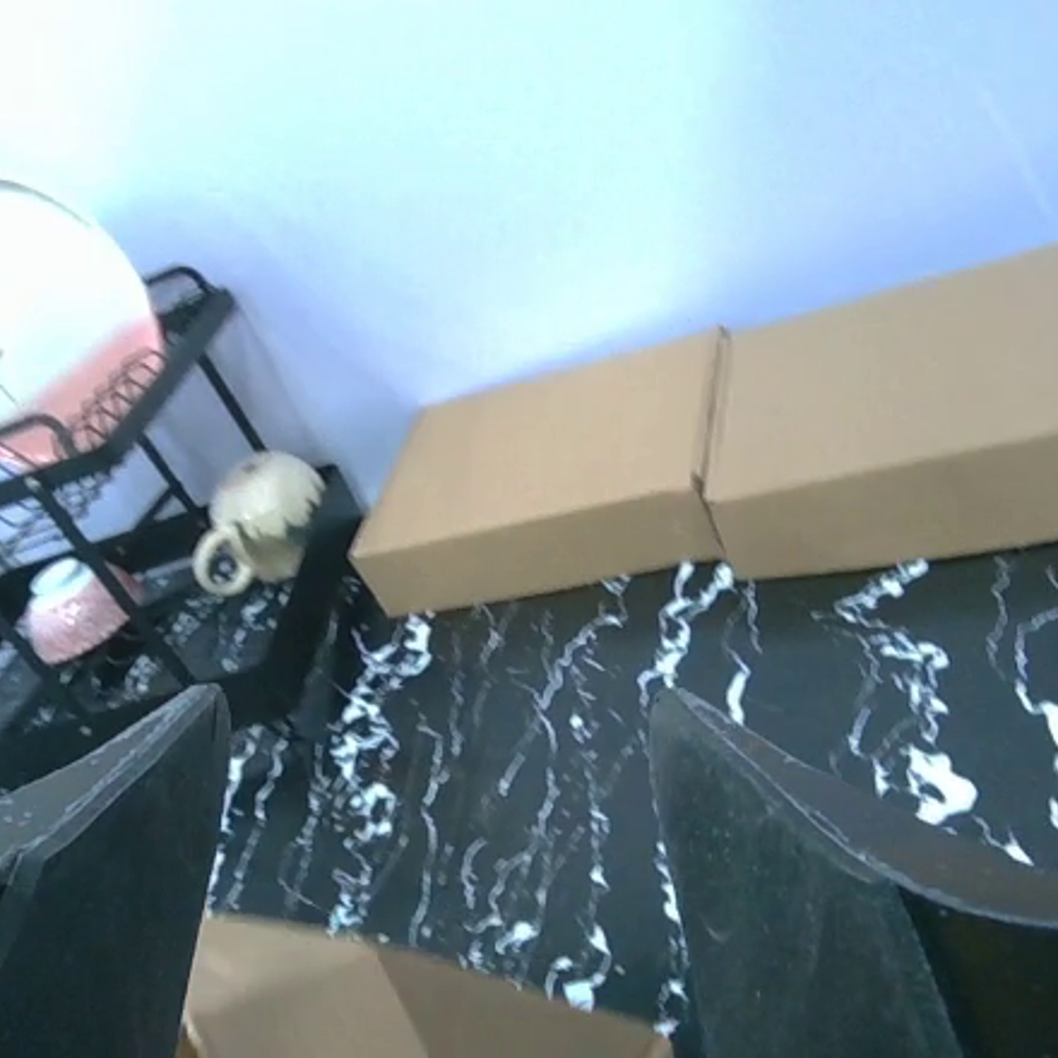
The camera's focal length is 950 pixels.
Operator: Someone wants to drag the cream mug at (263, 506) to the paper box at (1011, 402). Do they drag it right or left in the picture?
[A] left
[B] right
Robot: B
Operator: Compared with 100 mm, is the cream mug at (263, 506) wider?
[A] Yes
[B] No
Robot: B
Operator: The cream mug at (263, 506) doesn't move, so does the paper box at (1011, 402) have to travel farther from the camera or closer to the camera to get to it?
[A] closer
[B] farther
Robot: B
